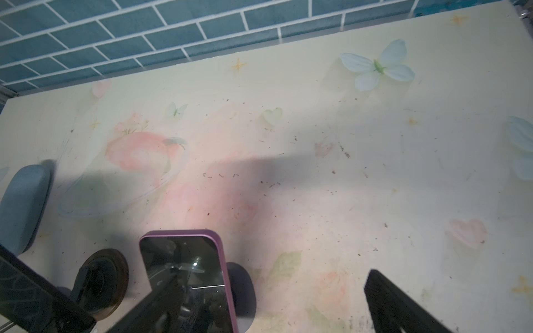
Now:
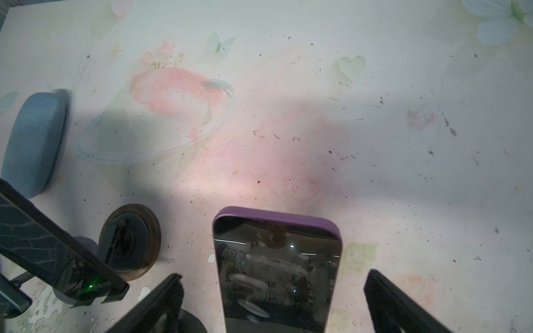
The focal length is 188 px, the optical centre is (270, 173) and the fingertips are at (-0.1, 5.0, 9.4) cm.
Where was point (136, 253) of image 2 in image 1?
[106, 292]
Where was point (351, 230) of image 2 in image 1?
[281, 243]
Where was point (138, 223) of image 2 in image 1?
[109, 265]
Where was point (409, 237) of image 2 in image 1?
[325, 241]
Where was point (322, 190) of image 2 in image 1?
[257, 213]
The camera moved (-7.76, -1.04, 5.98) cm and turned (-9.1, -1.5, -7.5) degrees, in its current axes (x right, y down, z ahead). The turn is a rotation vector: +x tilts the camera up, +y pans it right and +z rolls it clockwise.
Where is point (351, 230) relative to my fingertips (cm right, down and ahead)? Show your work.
Match in image 1: (281, 243)
Lens distortion: small
With the camera's turn undone = (281, 243) rotated by (9.1, 1.5, 7.5) degrees = (278, 212)
Shift in x = 278 - 351 = -73 px
Pixels from centre = 278 - 270 = 8 px
Depth = (focal length * move right - pixels from centre * move ahead) / shift = (188 * (-7.76) - 8 * 5.98) / (-73) = (-1458.88 - 47.84) / (-73) = -1506.72 / (-73) = 20.6 cm
Right of the camera ≈ 8.9 cm
Down from the camera ≈ 5.9 cm
Offset = (right, down, depth) - fingertips = (8.9, 5.9, 20.6) - (-0.1, 5.0, 9.4) = (9.0, 0.9, 11.2) cm
Between the fingers? no
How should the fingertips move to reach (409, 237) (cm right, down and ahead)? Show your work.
Match in image 1: (325, 241)
Lens distortion: small
With the camera's turn undone = (325, 241) rotated by (9.1, 1.5, 7.5) degrees = (321, 216)
Shift in x = 321 - 409 = -88 px
Pixels from centre = 321 - 270 = 51 px
Depth = (focal length * move right - pixels from centre * move ahead) / shift = (188 * (-7.76) - 51 * 5.98) / (-88) = (-1458.88 - 304.98) / (-88) = -1763.86 / (-88) = 20.0 cm
Right of the camera ≈ 14.8 cm
Down from the camera ≈ 6.4 cm
Offset = (right, down, depth) - fingertips = (14.8, 6.4, 20.0) - (-0.1, 5.0, 9.4) = (14.9, 1.4, 10.6) cm
Between the fingers? no
